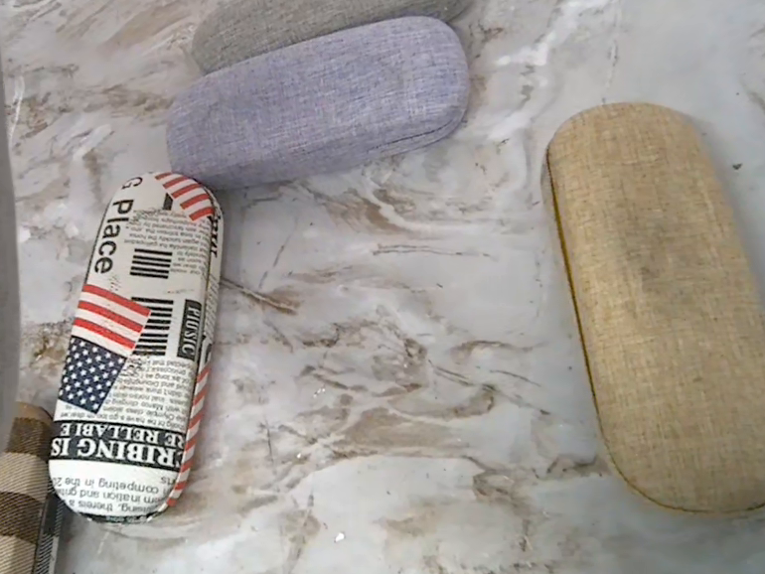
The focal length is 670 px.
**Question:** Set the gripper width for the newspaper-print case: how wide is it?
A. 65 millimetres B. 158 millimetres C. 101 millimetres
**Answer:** A

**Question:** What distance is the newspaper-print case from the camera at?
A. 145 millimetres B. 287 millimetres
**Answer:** B

